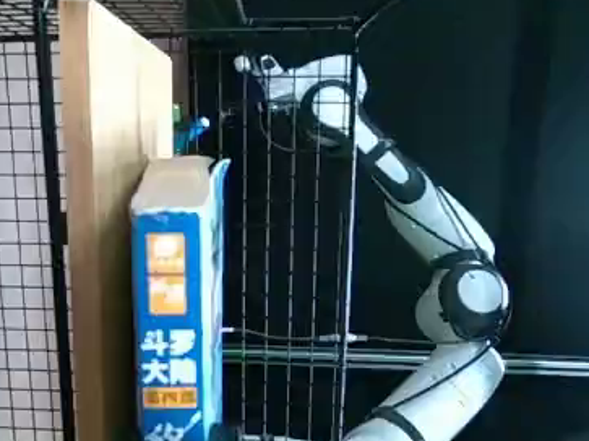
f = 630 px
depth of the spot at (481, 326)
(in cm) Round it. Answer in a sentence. It's about 106 cm away.
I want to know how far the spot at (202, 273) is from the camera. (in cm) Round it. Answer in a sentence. It's 12 cm away.
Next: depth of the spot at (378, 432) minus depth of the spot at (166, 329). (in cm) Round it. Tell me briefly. About 81 cm further away.
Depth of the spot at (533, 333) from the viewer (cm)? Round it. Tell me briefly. Estimated at 161 cm.
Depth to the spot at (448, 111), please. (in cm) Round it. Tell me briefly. About 147 cm.
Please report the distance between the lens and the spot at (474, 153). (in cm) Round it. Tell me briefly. About 149 cm from the camera.
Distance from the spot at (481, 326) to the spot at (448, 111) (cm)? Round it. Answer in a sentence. It comes to 58 cm.
